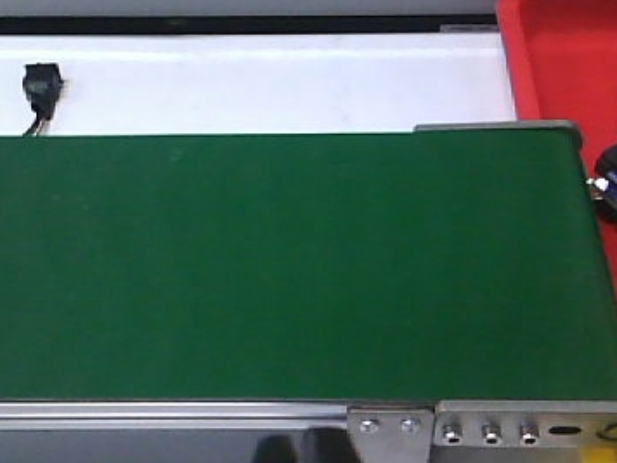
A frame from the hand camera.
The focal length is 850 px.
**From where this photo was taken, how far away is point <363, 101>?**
Roughly 53.8 cm from the viewpoint.

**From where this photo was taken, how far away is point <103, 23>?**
Roughly 59.4 cm from the viewpoint.

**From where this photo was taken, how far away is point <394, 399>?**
Roughly 32.1 cm from the viewpoint.

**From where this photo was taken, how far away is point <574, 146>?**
Roughly 40.7 cm from the viewpoint.

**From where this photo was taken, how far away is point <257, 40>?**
Roughly 58.1 cm from the viewpoint.

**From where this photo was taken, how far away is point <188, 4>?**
Roughly 57.9 cm from the viewpoint.

